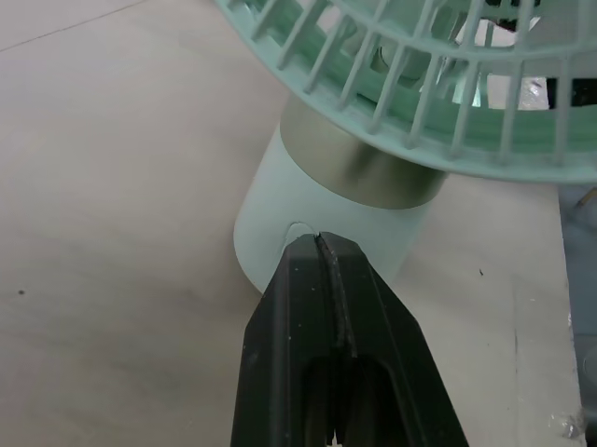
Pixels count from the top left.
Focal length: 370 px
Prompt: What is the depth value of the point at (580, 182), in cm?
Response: 6.7 centimeters

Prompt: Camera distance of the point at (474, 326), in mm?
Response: 178 millimeters

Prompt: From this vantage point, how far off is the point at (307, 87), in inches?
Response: 3.1 inches

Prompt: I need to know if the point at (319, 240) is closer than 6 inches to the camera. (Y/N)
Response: Y

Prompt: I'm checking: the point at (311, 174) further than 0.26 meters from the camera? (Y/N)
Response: N

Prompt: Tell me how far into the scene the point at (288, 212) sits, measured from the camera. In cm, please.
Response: 12.1 centimeters

